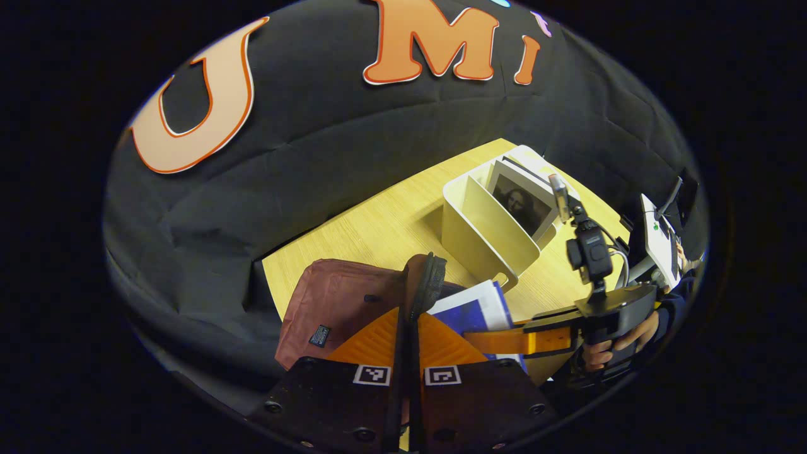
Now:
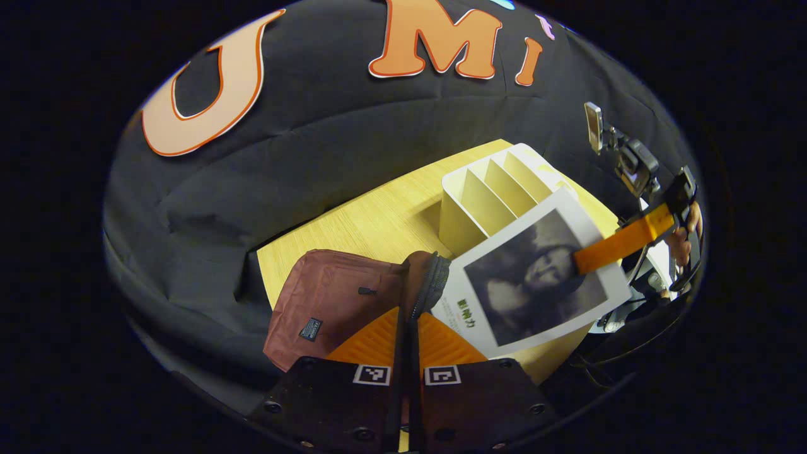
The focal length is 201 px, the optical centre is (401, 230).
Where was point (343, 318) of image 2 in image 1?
[350, 326]
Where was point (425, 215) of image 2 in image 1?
[427, 220]
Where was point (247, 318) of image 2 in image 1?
[256, 327]
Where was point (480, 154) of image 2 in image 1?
[481, 156]
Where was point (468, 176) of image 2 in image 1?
[469, 183]
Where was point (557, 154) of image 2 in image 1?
[558, 151]
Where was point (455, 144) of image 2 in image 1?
[455, 146]
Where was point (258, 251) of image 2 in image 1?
[263, 260]
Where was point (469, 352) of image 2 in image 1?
on the gripper
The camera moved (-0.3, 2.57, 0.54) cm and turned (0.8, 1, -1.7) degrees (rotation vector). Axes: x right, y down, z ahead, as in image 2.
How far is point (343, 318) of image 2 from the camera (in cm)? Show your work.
Same point in image 1: (350, 326)
Lens distortion: too large to triangulate
Depth ≈ 31.5 cm
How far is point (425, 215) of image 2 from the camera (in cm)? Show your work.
Same point in image 1: (427, 220)
Lens distortion: small
Corrected for the turn = (427, 220) rotated by (-0.8, -1, 1.7) degrees = (424, 224)
Disparity in y = 224 − 215 = 9 px, too small to triangulate
Depth ≈ 56.4 cm
